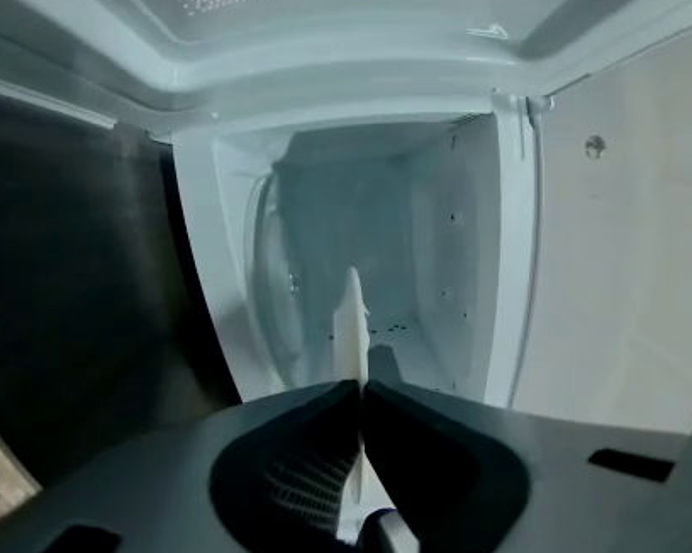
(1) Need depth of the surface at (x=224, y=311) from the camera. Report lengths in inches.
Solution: 6.4 in.
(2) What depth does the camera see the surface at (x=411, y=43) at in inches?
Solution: 2.9 in.
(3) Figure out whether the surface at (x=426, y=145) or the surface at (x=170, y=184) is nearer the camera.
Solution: The surface at (x=170, y=184).
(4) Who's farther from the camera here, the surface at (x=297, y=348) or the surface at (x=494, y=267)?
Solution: The surface at (x=297, y=348).
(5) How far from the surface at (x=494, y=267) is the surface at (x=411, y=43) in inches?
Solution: 5.8 in.
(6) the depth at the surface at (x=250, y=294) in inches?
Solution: 6.8 in.
